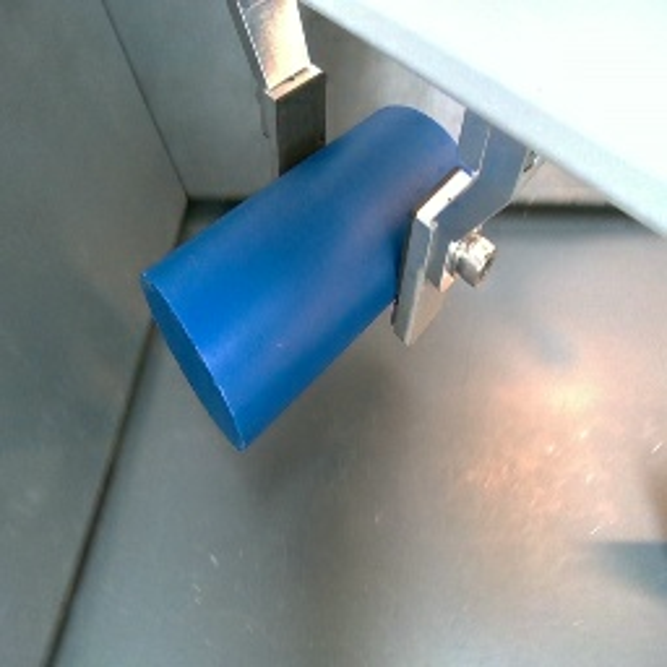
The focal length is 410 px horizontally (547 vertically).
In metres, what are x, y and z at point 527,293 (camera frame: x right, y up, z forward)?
(0.102, 0.016, 0.205)

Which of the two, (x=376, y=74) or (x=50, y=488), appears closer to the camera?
(x=50, y=488)

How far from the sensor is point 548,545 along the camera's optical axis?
14.4cm

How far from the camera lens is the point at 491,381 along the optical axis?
17.8 centimetres

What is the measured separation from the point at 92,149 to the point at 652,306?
0.274 metres

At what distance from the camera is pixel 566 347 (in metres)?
0.188

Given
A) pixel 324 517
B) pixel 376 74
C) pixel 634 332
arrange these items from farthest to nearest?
pixel 376 74 > pixel 634 332 > pixel 324 517

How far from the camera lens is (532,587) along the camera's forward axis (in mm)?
137

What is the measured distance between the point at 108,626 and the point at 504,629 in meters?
0.128

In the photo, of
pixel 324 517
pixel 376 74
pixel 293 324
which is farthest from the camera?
pixel 376 74

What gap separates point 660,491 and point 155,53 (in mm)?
280

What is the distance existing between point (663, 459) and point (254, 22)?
0.199m

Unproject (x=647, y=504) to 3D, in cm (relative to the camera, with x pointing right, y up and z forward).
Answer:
(12.1, -4.7, 15.2)

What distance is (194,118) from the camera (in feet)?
0.727

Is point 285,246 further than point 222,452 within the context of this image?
No

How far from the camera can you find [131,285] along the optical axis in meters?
0.181

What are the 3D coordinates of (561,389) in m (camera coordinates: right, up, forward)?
(0.103, -0.017, 0.177)

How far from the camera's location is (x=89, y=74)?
0.639 ft

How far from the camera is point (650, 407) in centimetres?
17.2

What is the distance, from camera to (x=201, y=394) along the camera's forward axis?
0.139m

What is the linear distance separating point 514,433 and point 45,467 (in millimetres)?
173

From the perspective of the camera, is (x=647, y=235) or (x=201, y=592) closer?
(x=201, y=592)

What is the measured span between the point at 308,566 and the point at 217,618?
0.105ft
